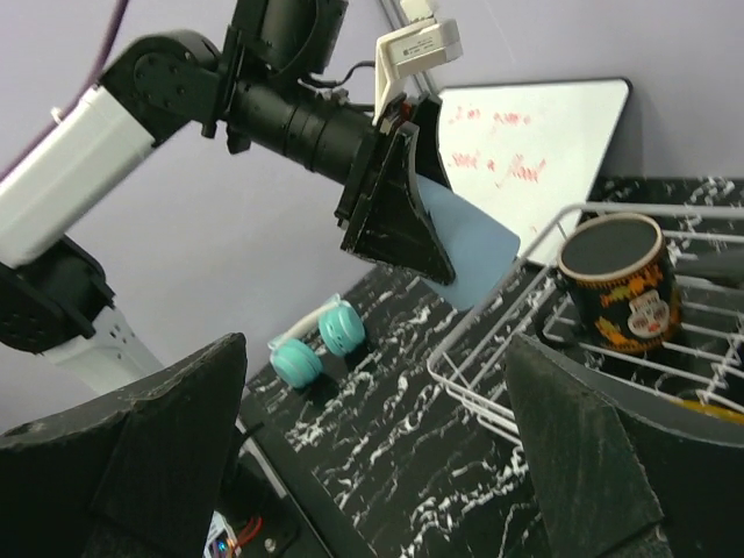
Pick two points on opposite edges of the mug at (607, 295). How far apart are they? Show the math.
True size ≈ 14.6 cm
Opposite edges: (607, 215), (607, 348)
Apparent size = 348 - 215 = 133 px
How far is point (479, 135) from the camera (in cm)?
85.1
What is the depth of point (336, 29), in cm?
31.8
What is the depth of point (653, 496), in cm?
6.8
